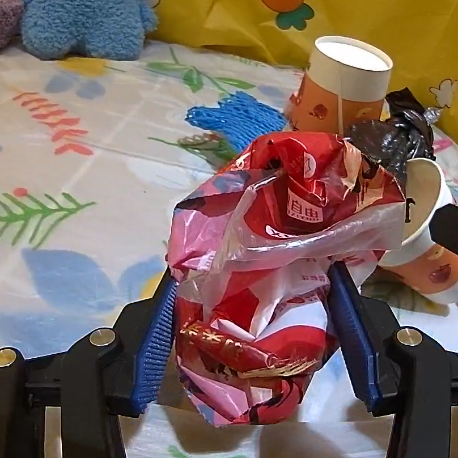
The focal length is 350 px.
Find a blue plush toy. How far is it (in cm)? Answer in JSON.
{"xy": [88, 9], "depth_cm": 34.6}
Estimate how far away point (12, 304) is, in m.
0.12
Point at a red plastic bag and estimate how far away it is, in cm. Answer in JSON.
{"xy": [255, 242], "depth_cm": 9.5}
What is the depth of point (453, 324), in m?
0.20
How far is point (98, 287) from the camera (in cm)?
14.7
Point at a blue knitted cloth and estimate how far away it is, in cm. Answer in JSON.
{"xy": [239, 119], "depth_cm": 26.2}
